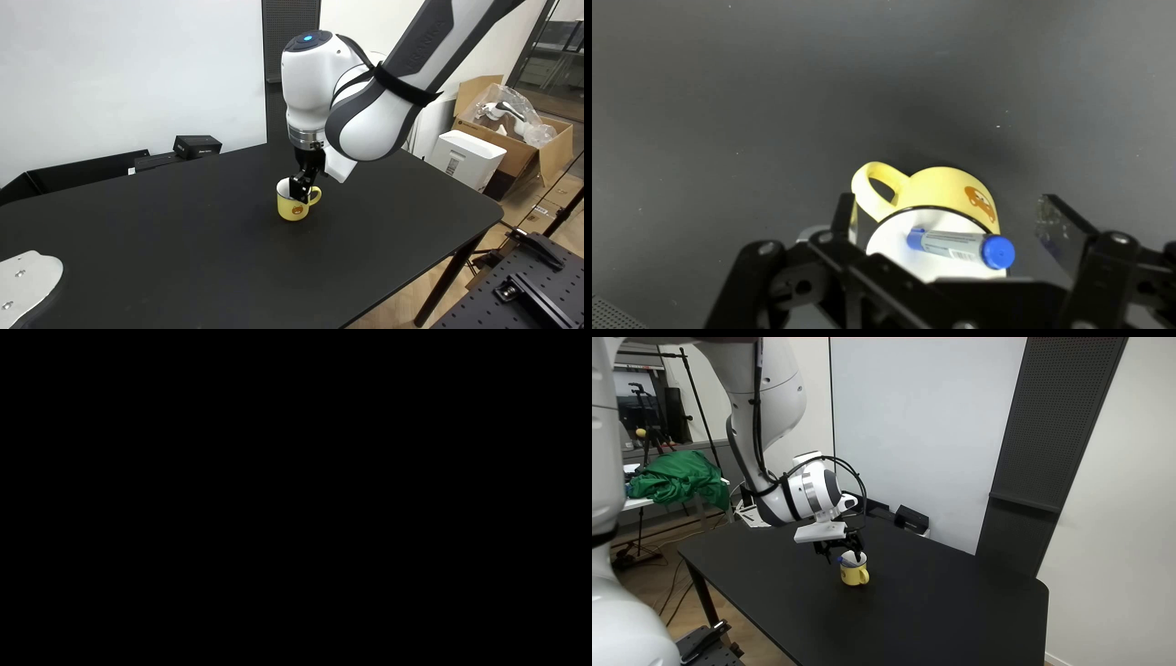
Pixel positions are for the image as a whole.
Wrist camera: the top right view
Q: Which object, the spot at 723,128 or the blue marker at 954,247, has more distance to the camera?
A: The spot at 723,128 is further away.
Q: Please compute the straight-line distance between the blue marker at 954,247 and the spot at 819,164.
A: Just about 16.0 centimeters.
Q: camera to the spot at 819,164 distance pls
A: Around 31.5 centimeters.
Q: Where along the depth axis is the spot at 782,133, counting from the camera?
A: About 31.3 centimeters from the camera.
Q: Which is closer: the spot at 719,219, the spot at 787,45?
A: The spot at 787,45 is in front.
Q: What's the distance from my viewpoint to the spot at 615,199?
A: Roughly 40.1 centimeters.
